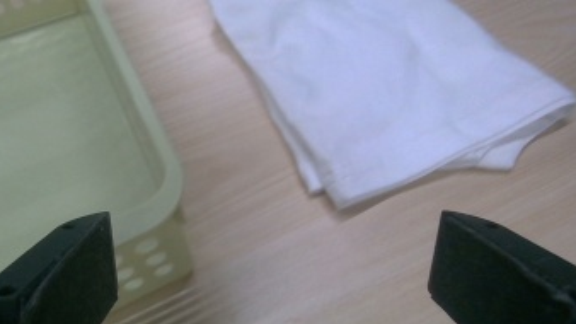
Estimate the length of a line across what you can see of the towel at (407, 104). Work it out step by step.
Real size ≈ 18.2 cm
Edge pixels: (266, 104), (573, 104)
Size in the image = 573 − 266 = 307 px
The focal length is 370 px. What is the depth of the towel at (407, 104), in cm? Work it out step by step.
Depth = focal length × real size / size in the image = 370 × 18.2 / 307 = 21.9 cm
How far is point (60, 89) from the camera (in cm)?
27.2
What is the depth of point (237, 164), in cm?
23.0
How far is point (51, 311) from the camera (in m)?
0.066
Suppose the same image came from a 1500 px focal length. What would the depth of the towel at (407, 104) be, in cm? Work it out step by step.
Depth = focal length × real size / size in the image = 1500 × 18.2 / 307 = 88.9 cm
